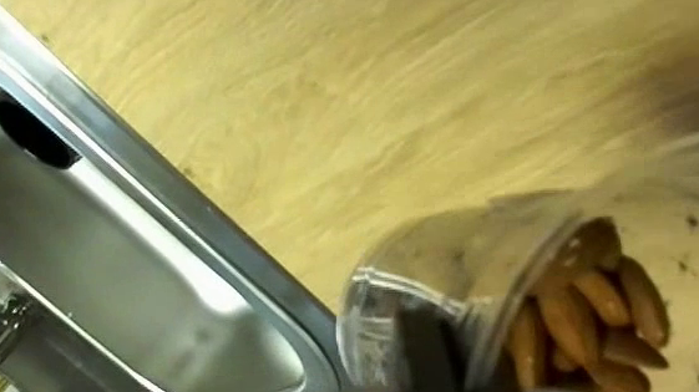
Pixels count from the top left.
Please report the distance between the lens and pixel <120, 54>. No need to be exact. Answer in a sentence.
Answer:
The z-distance from the camera to pixel <120, 54> is 0.51 m.
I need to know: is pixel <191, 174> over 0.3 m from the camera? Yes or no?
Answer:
Yes
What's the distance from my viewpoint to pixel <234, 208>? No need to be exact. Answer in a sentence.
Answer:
Along the camera's viewing axis, pixel <234, 208> is 0.57 m out.
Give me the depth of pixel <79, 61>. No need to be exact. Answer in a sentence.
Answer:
Measured from the camera, pixel <79, 61> is 0.54 m away.
